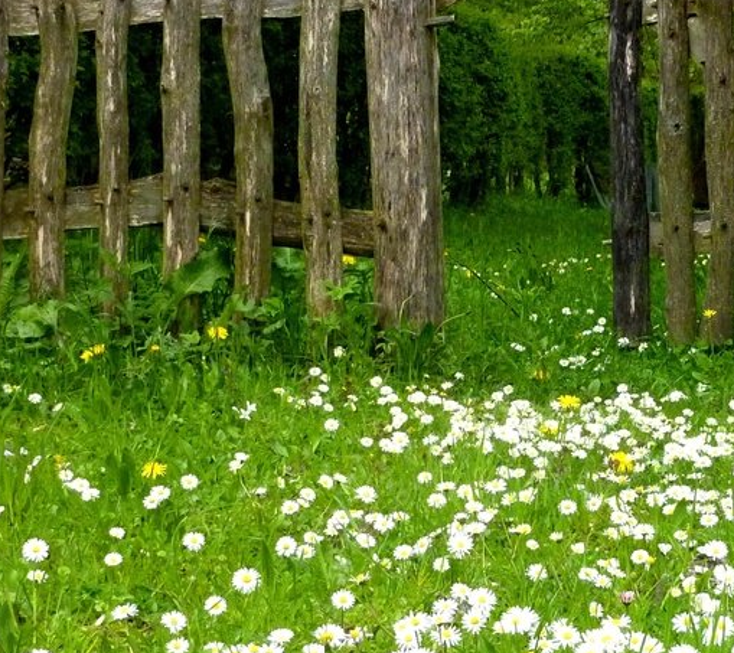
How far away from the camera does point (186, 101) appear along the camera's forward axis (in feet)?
20.7

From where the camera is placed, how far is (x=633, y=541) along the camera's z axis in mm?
3495

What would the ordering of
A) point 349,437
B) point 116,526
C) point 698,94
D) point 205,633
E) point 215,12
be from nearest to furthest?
point 205,633, point 116,526, point 349,437, point 215,12, point 698,94

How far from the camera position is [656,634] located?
2724 mm

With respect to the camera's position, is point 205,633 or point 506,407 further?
point 506,407

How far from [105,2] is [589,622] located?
4462mm

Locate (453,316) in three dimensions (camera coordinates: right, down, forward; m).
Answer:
(0.43, -0.05, 6.53)

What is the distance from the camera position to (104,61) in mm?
6249

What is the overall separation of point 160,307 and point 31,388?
0.89 m

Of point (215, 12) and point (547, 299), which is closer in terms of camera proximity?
point (215, 12)

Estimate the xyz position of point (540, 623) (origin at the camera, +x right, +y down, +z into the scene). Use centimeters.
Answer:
(36, 63, 275)

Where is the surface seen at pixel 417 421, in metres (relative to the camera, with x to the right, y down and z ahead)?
(0.19, 0.36, 5.00)

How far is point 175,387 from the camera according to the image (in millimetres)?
5303

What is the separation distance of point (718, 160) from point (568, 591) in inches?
147

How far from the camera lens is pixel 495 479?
4.00m

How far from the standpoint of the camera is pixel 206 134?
35.5 ft

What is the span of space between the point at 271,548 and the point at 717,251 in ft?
12.0

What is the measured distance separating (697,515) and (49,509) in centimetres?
184

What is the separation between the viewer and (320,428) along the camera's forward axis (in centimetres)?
483

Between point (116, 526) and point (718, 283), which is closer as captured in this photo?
point (116, 526)

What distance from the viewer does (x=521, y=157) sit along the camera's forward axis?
18732 mm

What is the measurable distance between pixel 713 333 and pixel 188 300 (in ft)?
8.39

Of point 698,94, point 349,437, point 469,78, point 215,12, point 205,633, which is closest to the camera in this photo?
point 205,633
